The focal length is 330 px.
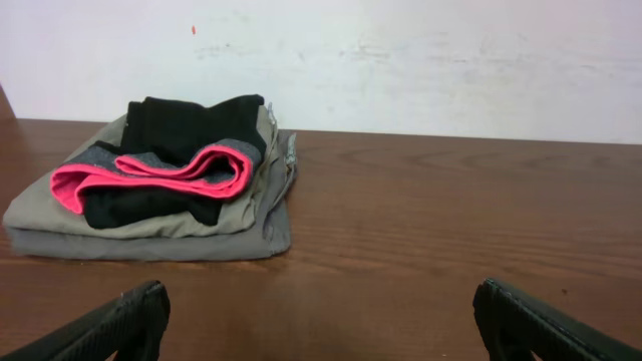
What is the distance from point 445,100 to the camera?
23.50 inches

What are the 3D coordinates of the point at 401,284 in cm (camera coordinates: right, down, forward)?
(7.4, 10.0, 31.4)

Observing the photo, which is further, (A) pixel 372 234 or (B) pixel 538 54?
(B) pixel 538 54

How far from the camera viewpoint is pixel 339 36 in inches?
21.14

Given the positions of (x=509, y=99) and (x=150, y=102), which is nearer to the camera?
(x=150, y=102)

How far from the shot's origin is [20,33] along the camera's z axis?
1.742 feet

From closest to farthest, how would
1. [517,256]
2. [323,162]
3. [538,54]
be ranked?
[517,256] < [323,162] < [538,54]

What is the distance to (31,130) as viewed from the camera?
1.841 feet

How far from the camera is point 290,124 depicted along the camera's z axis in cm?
61.7

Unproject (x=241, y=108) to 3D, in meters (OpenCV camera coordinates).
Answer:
(-0.112, -0.097, 0.439)

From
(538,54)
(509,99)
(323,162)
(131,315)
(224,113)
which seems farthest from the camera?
(509,99)

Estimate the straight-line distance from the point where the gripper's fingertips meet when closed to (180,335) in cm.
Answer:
21.7

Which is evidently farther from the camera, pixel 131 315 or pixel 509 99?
pixel 509 99

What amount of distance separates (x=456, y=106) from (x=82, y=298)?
1.996 feet

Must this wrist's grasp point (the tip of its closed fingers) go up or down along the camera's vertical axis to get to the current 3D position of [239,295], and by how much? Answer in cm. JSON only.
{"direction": "down", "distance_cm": 7.0}

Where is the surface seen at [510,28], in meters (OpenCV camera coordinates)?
(0.306, -0.251, 0.532)

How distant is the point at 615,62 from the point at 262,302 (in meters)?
0.702

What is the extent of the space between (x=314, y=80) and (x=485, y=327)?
533 mm

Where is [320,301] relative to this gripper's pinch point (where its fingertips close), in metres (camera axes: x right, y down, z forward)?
(-0.003, 0.075, 0.197)

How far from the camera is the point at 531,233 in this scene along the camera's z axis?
39.0cm

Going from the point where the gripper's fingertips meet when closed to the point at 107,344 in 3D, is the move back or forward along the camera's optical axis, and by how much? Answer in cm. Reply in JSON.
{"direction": "back", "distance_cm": 2.6}

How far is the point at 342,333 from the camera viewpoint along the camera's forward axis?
0.875 ft

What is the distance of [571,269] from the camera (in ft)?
1.120

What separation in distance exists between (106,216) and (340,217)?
0.242 meters

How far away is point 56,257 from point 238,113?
24.8cm

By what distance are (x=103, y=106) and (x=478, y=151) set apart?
687 mm

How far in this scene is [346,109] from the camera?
0.603 m
